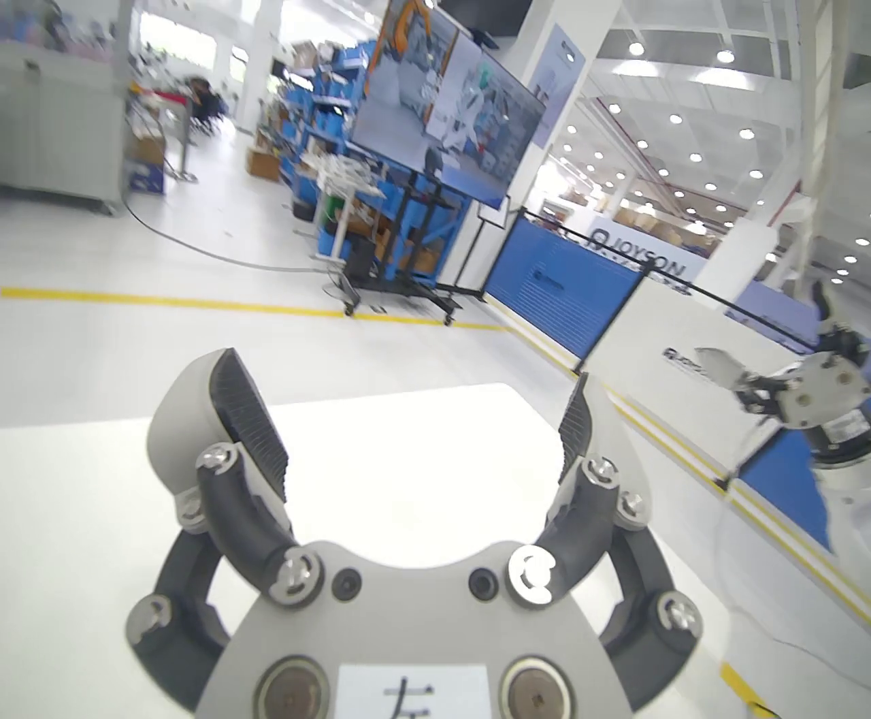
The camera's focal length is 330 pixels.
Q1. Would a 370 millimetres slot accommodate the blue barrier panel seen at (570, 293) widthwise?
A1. No.

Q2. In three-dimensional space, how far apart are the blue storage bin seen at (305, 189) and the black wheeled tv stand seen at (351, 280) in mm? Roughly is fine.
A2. 2853

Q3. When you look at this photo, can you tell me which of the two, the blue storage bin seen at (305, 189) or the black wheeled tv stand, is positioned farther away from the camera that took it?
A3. blue storage bin

